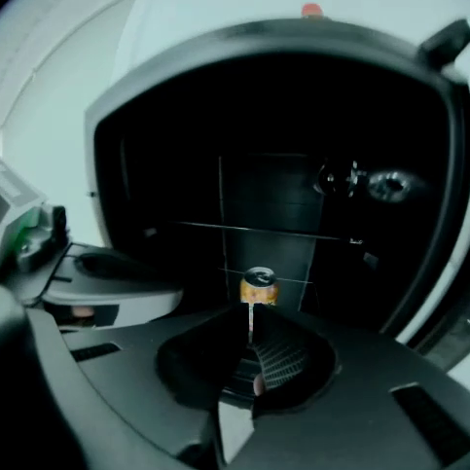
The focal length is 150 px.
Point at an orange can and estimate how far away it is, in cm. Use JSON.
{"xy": [259, 286], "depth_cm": 21.7}
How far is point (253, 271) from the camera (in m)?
0.243
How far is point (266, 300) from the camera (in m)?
0.216
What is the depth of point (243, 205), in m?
0.394
